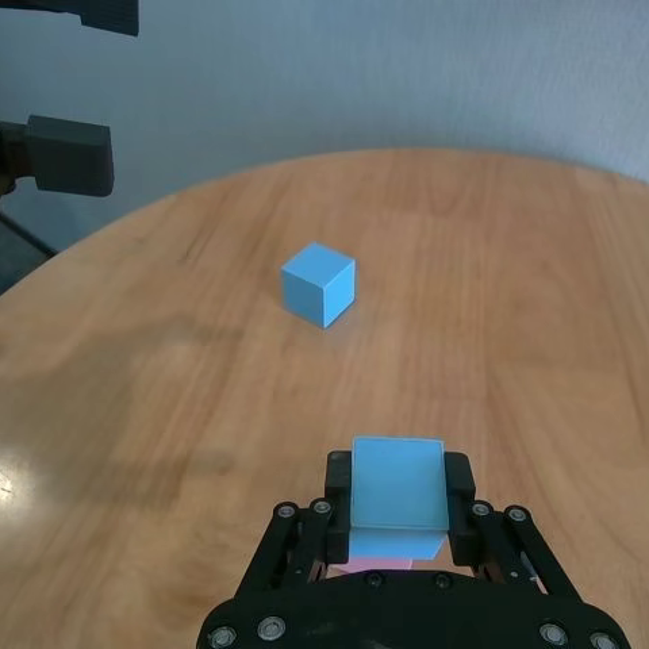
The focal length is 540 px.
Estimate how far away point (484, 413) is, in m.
0.264
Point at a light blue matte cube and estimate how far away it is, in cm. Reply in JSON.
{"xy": [319, 277], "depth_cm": 28.5}
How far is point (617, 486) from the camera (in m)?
0.237
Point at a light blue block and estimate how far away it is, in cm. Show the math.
Position in the image: (400, 517)
Edge pixels: (398, 438), (398, 557)
Span in pixels = 557 - 438 = 119 px
True span ≈ 3.5 cm
Depth = focal length × true span / span in pixels = 540 × 3.5 / 119 = 15.9 cm
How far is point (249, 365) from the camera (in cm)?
28.0
